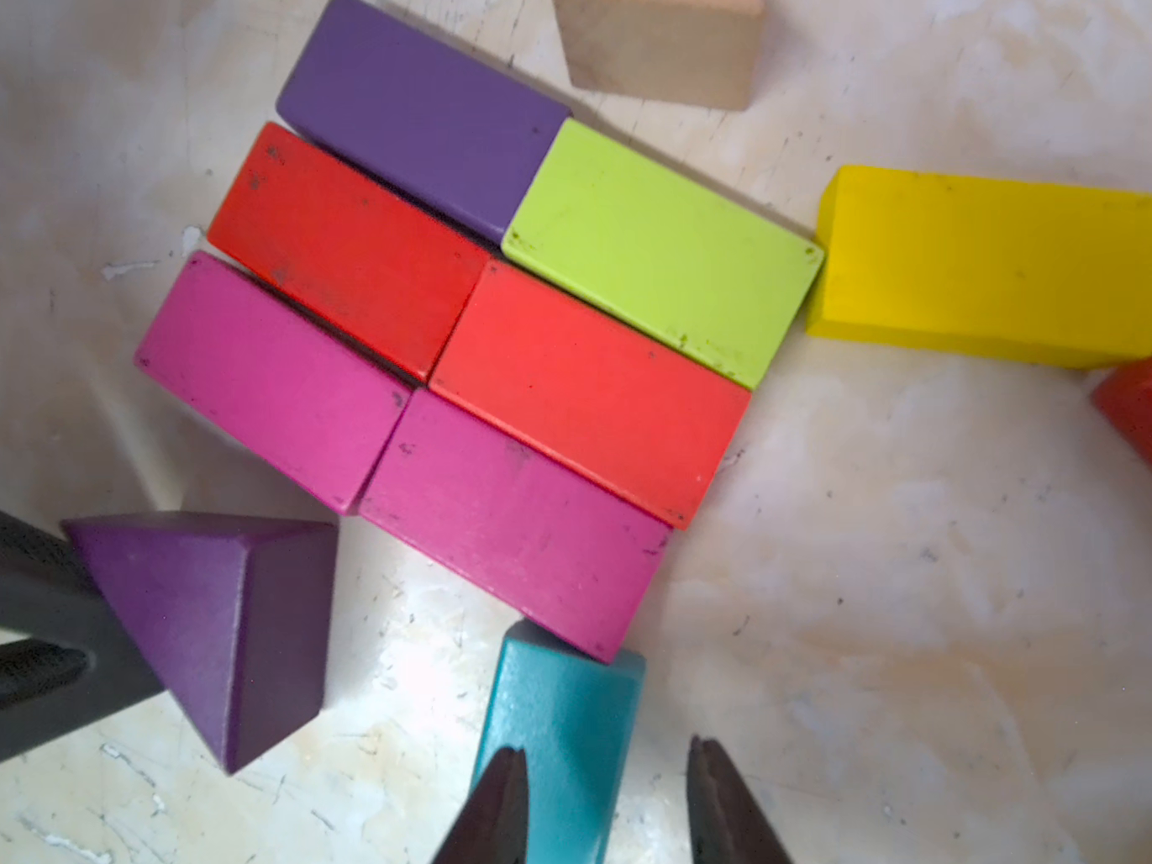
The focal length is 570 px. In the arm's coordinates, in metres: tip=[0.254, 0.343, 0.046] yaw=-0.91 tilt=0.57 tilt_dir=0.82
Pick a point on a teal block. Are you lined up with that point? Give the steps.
Teal block: pixel (567, 710)
Where the gripper would land: (616, 736)
Gap right in the picture ≈ -0.010 m
Gap up in the picture ≈ 0.004 m
Picture right, in the arm's axes = (cos(yaw), sin(yaw)) = (cos(-0.91), sin(-0.91)) = (0.614, -0.790)
Picture up, in the arm's axes = (-sin(yaw), cos(yaw)) = (0.790, 0.614)
Move = gap right · picture right + gap up · picture up = -0.010 · (0.614, -0.790) + 0.004 · (0.790, 0.614) = (-0.003, 0.010) m
Target = tip + move = (0.254, 0.343) + (-0.003, 0.010) = (0.251, 0.353) m
Distance to move = √((-0.003)² + 0.010²) = 0.010 m
Lined up (within 0.02 m)? 0.010 < 0.02, so yes
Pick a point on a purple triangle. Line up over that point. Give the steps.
Purple triangle: pixel (228, 624)
Where the gripper would land: (616, 736)
Gap right in the picture ≈ -0.071 m
Gap up in the picture ≈ 0.021 m
Picture right, in the arm's axes = (cos(yaw), sin(yaw)) = (cos(-0.91), sin(-0.91)) = (0.614, -0.790)
Picture up, in the arm's axes = (-sin(yaw), cos(yaw)) = (0.790, 0.614)
Move = gap right · picture right + gap up · picture up = -0.071 · (0.614, -0.790) + 0.021 · (0.790, 0.614) = (-0.027, 0.069) m
Target = tip + move = (0.254, 0.343) + (-0.027, 0.069) = (0.227, 0.412) m
Distance to move = √((-0.027)² + 0.069²) = 0.074 m
Lined up to begin with (within 0.02 m)? 0.074 ≥ 0.02, so no
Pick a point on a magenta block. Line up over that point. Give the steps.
Magenta block: pixel (272, 377)
Where the gripper would land: (616, 736)
Gap right in the picture ≈ -0.074 m
Gap up in the picture ≈ 0.068 m
Picture right, in the arm's axes = (cos(yaw), sin(yaw)) = (cos(-0.91), sin(-0.91)) = (0.614, -0.790)
Picture up, in the arm's axes = (-sin(yaw), cos(yaw)) = (0.790, 0.614)
Move = gap right · picture right + gap up · picture up = -0.074 · (0.614, -0.790) + 0.068 · (0.790, 0.614) = (0.008, 0.100) m
Target = tip + move = (0.254, 0.343) + (0.008, 0.100) = (0.262, 0.443) m
Distance to move = √(0.008² + 0.100²) = 0.100 m
Lined up to begin with (within 0.02 m)? 0.100 ≥ 0.02, so no
